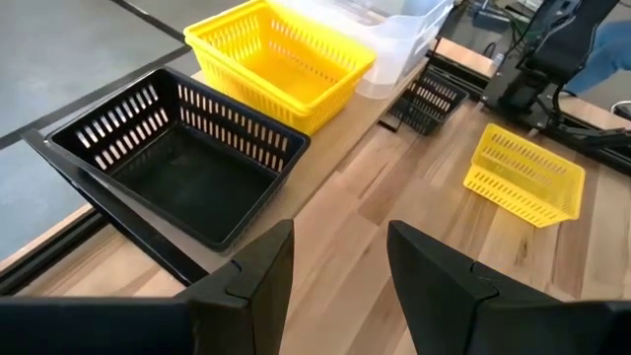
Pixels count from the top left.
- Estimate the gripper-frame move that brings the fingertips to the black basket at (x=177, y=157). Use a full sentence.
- Move 5.5 in to the left, 1.0 in down and 7.3 in forward.
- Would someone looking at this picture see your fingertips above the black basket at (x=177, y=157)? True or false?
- False.
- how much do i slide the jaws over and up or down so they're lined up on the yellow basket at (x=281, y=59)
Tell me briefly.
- Correction is 2.2 in to the left and 2.4 in up.
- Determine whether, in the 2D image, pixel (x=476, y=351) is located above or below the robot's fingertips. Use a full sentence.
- In the 2D image, pixel (x=476, y=351) is below the robot's fingertips.
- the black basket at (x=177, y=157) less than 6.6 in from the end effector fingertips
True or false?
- False
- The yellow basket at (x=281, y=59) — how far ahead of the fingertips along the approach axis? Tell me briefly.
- About 12.9 in.
